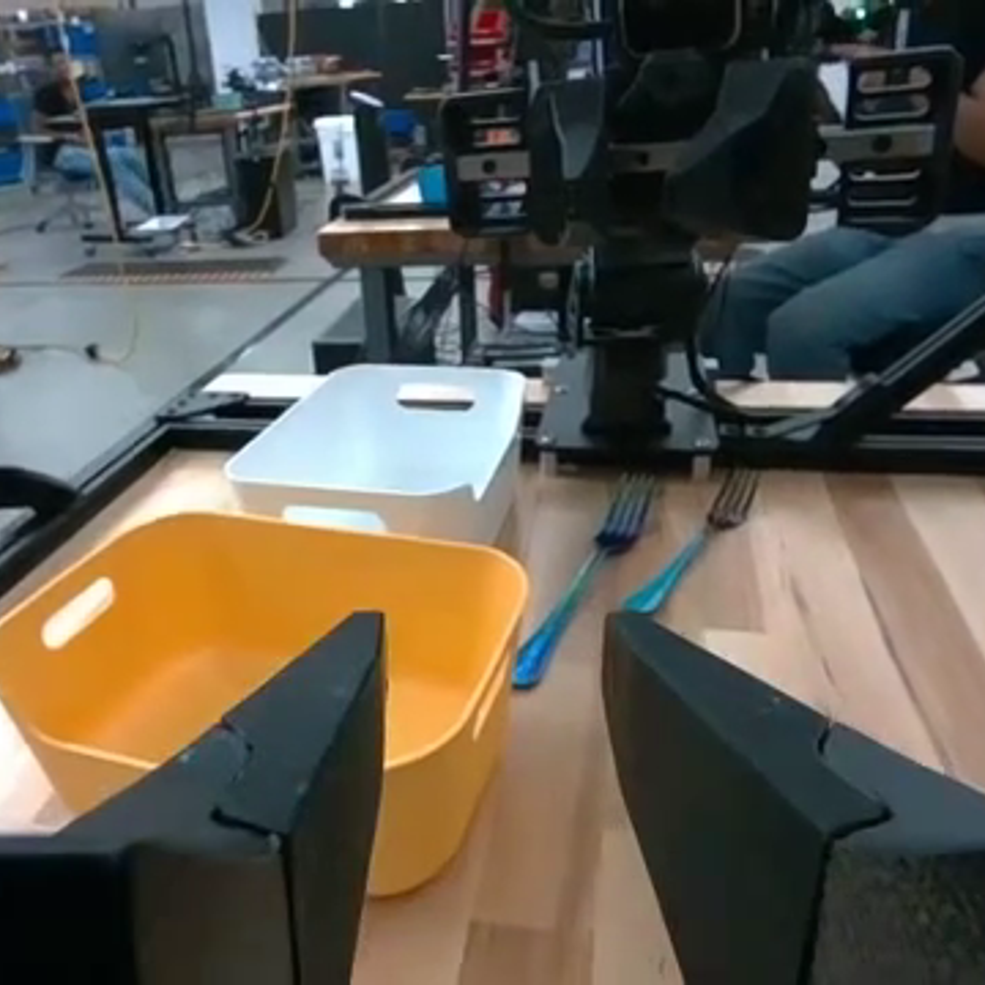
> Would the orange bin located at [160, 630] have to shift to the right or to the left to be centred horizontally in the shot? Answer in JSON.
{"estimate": "right"}
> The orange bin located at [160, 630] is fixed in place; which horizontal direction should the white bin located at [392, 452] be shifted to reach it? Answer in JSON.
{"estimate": "left"}
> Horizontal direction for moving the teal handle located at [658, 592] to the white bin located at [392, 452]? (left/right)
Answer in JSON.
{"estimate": "left"}
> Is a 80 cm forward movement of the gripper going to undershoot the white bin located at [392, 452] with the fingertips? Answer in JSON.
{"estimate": false}
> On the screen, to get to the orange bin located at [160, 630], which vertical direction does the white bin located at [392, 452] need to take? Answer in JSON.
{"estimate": "down"}
